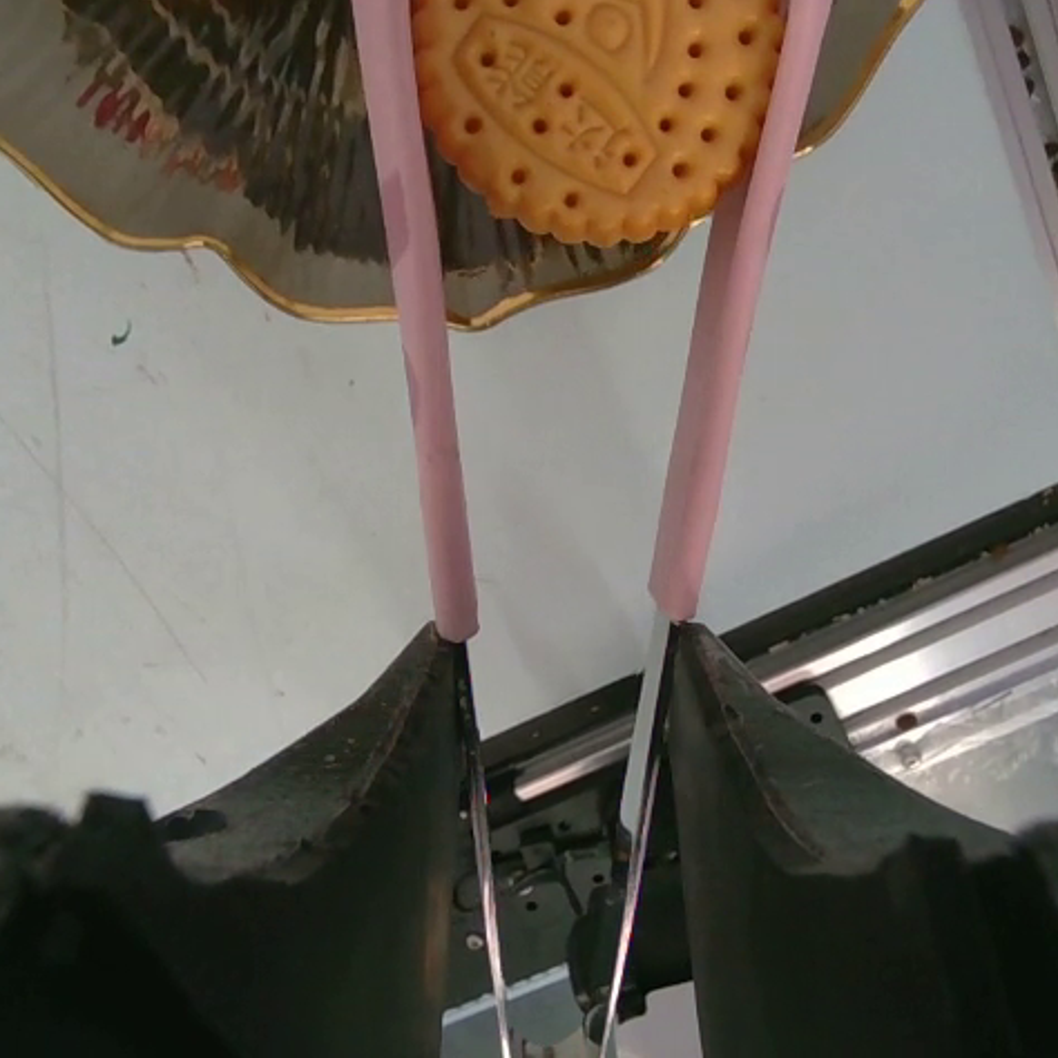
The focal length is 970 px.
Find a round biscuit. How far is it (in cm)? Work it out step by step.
Position in the image: (601, 101)
Edge pixels: (422, 119), (762, 119)
Apparent span = 762 - 422 = 340 px
Actual span ≈ 4.2 cm
Depth = focal length · actual span / apparent span = 970 · 4.2 / 340 = 12.0 cm
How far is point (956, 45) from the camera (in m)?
0.377
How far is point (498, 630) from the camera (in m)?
0.469
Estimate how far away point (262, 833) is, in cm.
7.1
